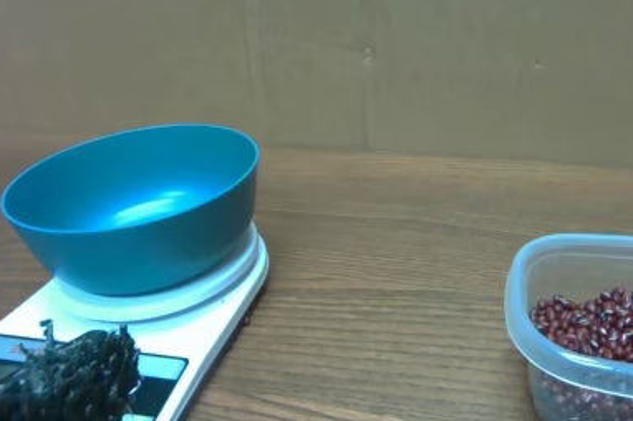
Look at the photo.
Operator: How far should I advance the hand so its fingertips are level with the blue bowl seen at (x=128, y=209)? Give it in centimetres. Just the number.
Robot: 31
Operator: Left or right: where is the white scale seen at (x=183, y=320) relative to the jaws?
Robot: left
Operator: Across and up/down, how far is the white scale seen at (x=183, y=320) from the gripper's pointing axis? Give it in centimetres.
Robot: 14 to the left, then 17 down
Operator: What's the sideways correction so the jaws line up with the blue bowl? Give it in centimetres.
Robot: 22 to the left
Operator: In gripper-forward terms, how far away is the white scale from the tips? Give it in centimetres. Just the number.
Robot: 20
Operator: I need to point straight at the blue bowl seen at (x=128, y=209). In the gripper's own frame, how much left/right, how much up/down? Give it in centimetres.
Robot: 22 to the left, then 15 down
